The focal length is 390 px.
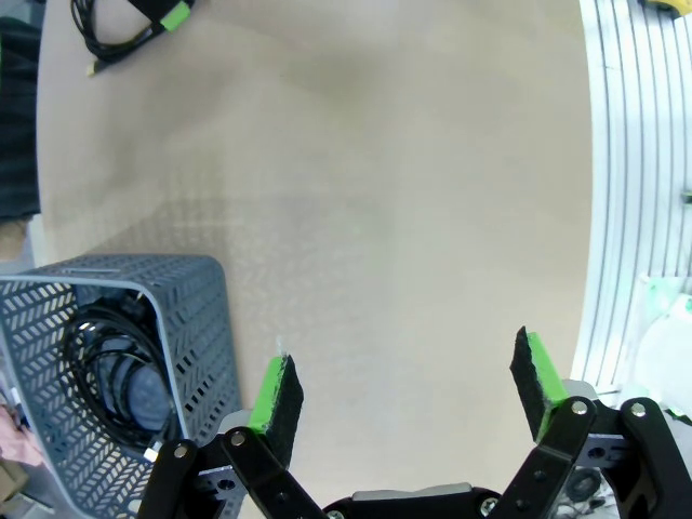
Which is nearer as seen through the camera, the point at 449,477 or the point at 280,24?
the point at 280,24

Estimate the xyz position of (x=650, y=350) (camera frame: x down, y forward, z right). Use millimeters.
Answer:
(126, 448, 449)

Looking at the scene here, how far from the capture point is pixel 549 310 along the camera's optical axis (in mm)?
337

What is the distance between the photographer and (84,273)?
0.861 feet

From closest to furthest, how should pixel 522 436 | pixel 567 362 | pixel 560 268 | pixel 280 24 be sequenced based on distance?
pixel 280 24 < pixel 560 268 < pixel 567 362 < pixel 522 436

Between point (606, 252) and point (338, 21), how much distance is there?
434 mm

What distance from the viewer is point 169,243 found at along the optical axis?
0.359 m

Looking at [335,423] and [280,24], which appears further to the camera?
[335,423]

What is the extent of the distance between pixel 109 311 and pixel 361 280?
0.253 metres

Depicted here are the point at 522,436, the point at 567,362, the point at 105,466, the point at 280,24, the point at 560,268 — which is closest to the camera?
the point at 280,24

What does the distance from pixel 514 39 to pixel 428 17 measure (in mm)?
77

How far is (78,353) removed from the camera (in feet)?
1.243

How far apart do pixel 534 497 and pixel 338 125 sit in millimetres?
307

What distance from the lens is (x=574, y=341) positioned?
0.342 meters

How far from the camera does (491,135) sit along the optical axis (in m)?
0.305

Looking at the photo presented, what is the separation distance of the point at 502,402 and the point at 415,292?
0.153m

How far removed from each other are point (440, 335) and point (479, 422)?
0.370ft

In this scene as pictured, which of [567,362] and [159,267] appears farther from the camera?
[567,362]

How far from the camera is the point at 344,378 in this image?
0.373 meters

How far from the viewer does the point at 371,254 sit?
0.341m

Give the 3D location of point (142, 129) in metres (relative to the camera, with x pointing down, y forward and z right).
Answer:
(-0.134, 0.334, -0.202)

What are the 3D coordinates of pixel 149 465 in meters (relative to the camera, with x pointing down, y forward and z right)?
(0.267, 0.430, -0.264)

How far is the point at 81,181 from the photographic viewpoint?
0.354 meters
